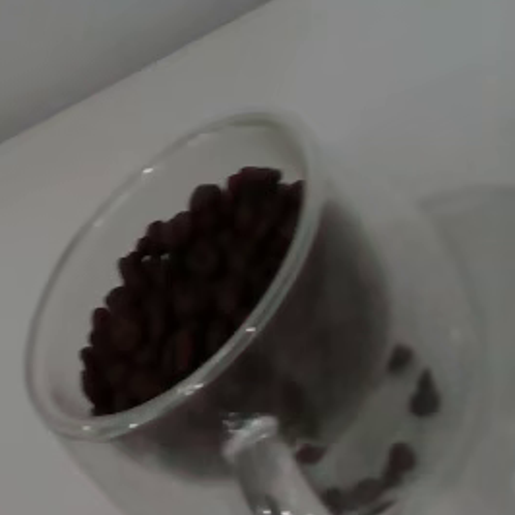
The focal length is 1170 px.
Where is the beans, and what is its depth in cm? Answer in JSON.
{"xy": [188, 279], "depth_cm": 29.0}
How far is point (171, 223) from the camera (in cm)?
29.9
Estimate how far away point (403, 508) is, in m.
0.272
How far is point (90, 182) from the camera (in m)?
0.510
